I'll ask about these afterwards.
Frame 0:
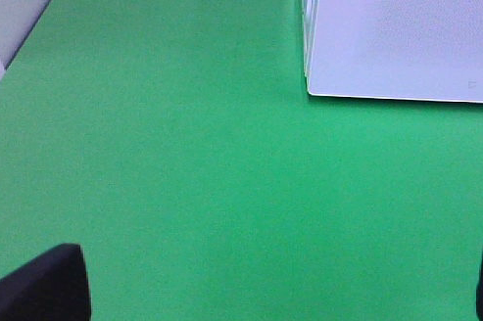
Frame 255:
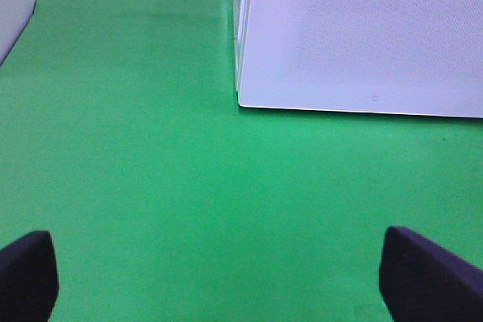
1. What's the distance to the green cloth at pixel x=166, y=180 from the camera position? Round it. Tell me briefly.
Around 45 cm.
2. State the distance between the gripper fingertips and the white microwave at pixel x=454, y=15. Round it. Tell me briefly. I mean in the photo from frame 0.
It's 40 cm.
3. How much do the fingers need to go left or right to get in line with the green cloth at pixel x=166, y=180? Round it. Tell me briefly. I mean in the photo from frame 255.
6 cm left.
